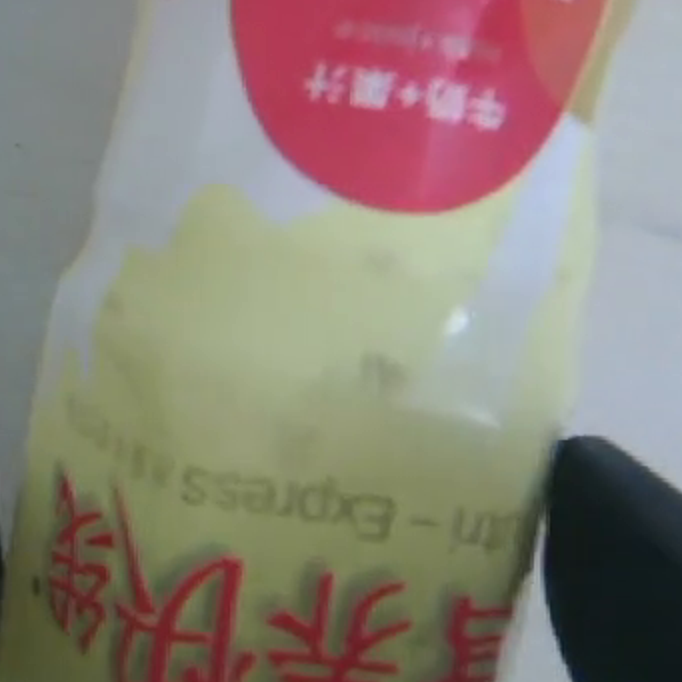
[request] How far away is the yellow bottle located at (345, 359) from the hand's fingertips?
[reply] approximately 4.1 cm
